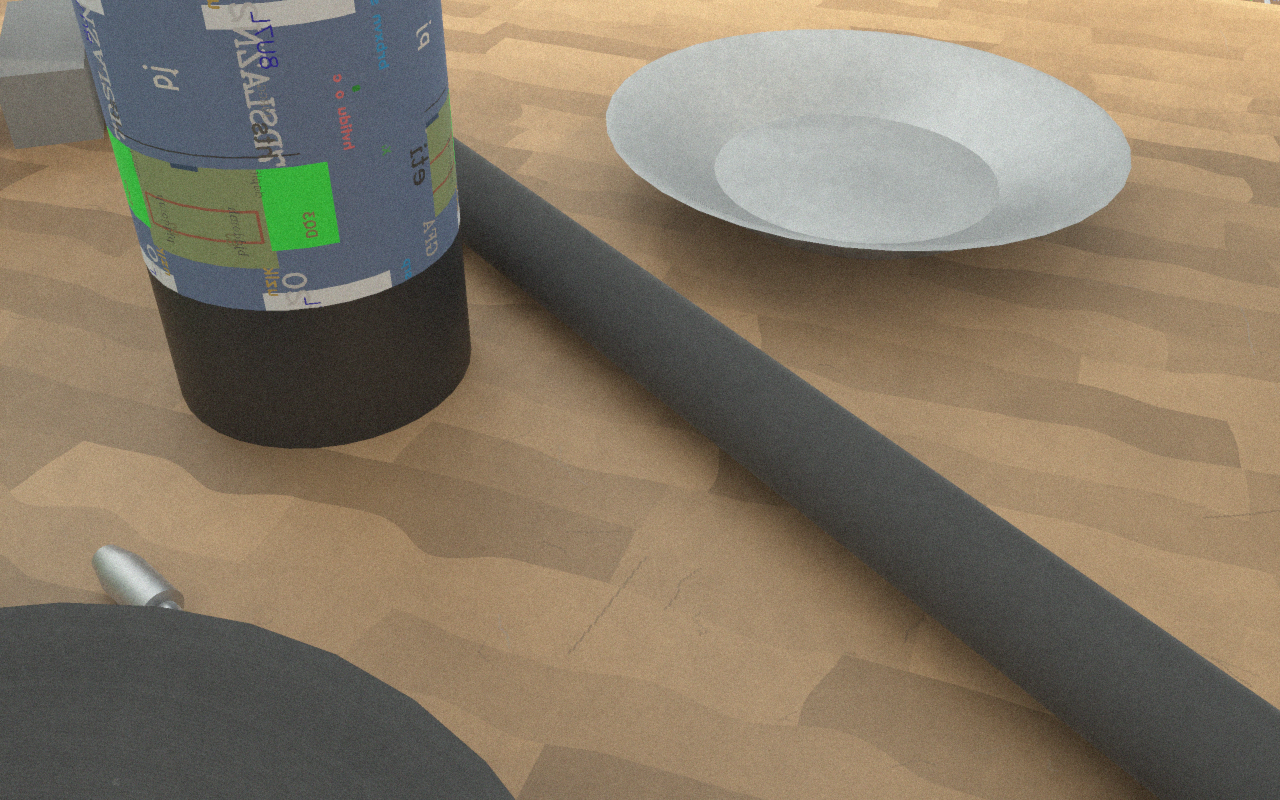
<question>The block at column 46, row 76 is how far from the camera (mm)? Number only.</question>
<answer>402</answer>
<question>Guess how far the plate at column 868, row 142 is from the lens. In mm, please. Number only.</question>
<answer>417</answer>
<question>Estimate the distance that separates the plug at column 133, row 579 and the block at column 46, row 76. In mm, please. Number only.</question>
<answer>242</answer>
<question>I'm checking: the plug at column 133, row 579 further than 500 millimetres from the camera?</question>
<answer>nope</answer>
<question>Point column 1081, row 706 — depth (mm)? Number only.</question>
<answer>208</answer>
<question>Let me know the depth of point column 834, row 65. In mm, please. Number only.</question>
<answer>446</answer>
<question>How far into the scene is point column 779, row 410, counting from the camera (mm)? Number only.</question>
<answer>261</answer>
